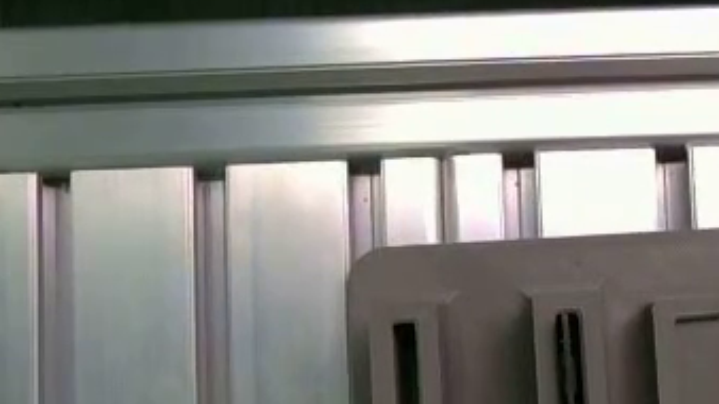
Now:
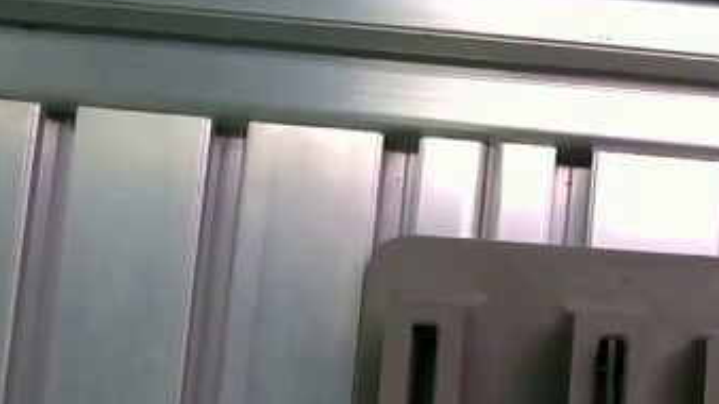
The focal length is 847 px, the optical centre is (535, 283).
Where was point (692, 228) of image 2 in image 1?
[630, 209]
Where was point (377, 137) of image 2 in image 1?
[342, 164]
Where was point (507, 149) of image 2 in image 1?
[458, 161]
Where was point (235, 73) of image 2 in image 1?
[207, 124]
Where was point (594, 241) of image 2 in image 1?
[545, 232]
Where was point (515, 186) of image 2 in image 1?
[470, 192]
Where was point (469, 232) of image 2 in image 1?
[434, 238]
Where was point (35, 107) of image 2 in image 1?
[32, 177]
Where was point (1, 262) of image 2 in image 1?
[20, 319]
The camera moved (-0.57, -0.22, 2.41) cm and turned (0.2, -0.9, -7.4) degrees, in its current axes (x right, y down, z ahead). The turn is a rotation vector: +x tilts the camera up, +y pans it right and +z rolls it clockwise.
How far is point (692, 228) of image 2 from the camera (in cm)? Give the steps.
Match in image 1: (630, 209)
Lens distortion: small
Without the rotation = (630, 209) rotated by (-0.2, 0.9, 7.4) degrees = (652, 226)
Shift in x = 652 − 692 = -40 px
Pixels from centre = 652 − 535 = 117 px
Depth = (focal length × move right − pixels from centre × move ahead) ÷ shift = (847 × (-0.57) − 117 × 2.41) ÷ (-40) = (-482.79 − 281.97) ÷ (-40) = -764.76 ÷ (-40) = 19.1 cm
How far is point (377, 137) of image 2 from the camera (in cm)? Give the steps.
Match in image 1: (342, 164)
Lens distortion: small
Without the rotation = (342, 164) rotated by (-0.2, 0.9, 7.4) degrees = (373, 144)
Shift in y = 144 − 137 = 7 px, too small to triangulate
Depth by eye ≈ 19.2 cm
